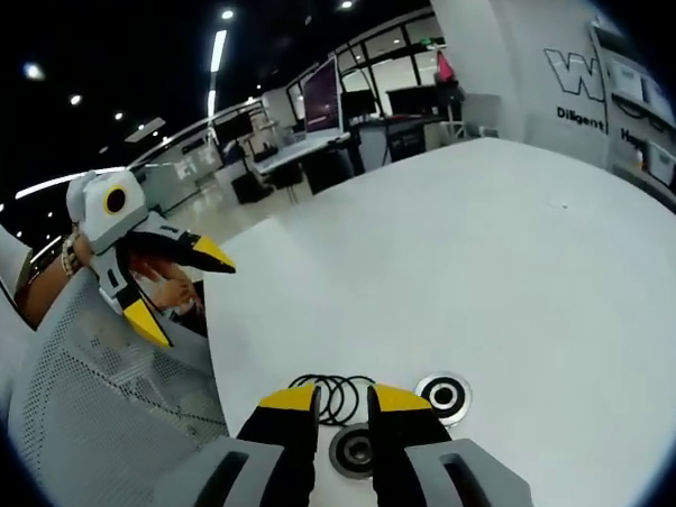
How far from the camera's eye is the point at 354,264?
30.5 centimetres

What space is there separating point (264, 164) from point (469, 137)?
2.086 m

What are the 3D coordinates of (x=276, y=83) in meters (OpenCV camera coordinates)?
(-1.272, -3.530, 3.870)

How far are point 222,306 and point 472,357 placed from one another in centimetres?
31.0

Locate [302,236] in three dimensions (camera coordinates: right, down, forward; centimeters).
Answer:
(-6.1, -3.0, 40.9)

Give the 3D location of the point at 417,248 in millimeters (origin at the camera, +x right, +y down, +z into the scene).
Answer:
(103, -7, 299)

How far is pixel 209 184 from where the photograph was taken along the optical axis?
14.060 feet

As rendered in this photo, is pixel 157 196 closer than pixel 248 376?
No

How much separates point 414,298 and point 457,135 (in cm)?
234.7

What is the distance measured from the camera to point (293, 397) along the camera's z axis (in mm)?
89

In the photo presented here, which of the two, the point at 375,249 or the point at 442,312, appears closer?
the point at 442,312

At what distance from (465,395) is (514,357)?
66 millimetres

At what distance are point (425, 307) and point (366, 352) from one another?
7.3 centimetres

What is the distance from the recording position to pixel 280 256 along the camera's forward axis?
373 mm

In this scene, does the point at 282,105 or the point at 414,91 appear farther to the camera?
the point at 282,105

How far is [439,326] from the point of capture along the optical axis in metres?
0.195

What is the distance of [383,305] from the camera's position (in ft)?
0.774

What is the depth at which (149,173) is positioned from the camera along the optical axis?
3.588 meters

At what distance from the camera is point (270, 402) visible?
0.085 meters

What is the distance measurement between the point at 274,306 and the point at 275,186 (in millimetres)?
3279

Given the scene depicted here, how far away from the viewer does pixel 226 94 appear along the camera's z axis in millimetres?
3529

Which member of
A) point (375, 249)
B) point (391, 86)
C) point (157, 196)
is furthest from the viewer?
point (157, 196)

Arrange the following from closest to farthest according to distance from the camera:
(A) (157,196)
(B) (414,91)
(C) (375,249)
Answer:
(C) (375,249) < (B) (414,91) < (A) (157,196)
